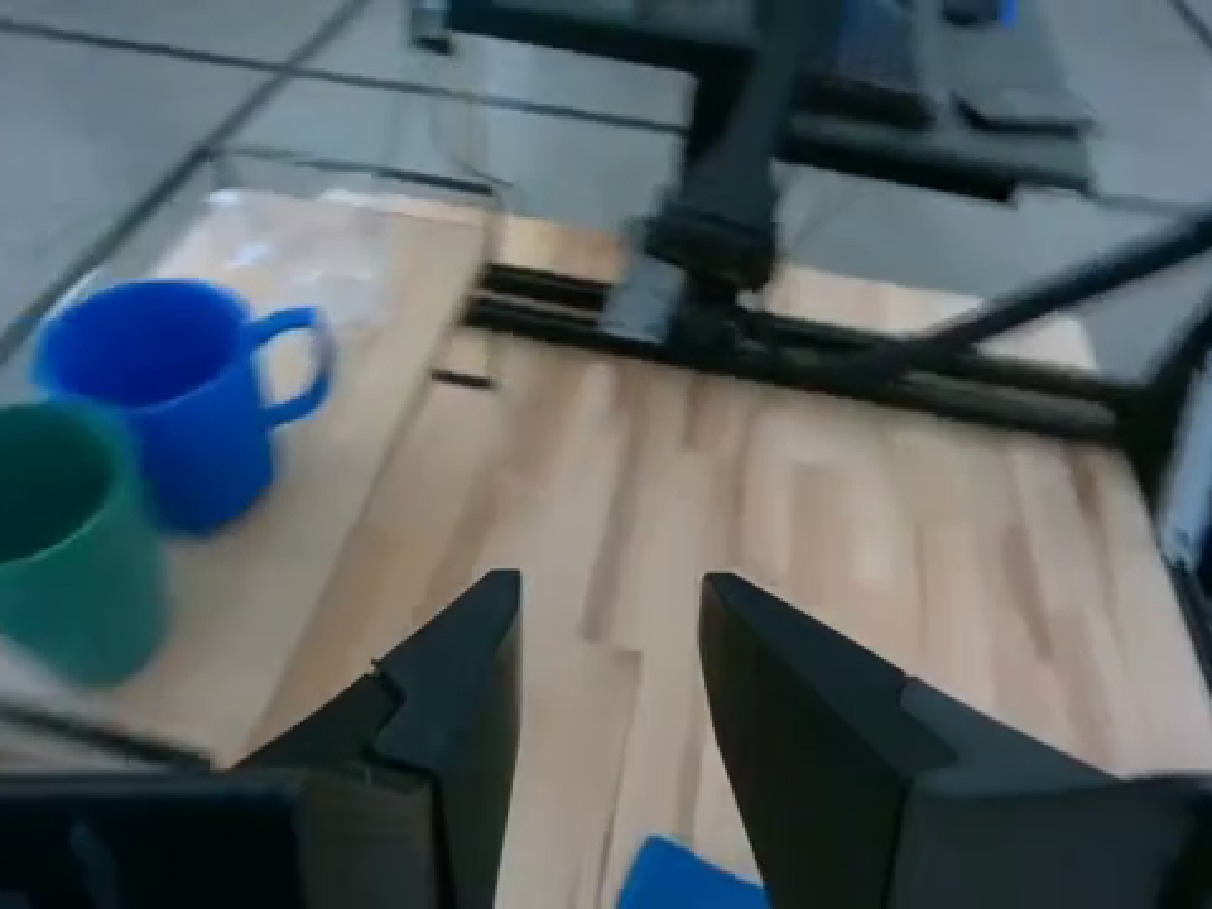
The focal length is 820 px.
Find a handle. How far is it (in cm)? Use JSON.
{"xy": [289, 319], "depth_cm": 37.2}
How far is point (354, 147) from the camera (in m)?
2.36
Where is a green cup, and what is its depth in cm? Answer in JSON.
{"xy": [18, 518], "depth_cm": 30.8}
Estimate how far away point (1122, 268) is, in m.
0.56
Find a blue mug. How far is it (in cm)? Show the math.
Position in the image: (147, 344)
Endpoints: (123, 286), (271, 455)
Apparent size = √((271 − 123)² + (455 − 286)²) = 225 px
Actual size ≈ 9.7 cm
Depth = focal length × actual size ÷ apparent size = 820 × 9.7 ÷ 225 = 35.4 cm
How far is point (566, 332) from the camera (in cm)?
70.6
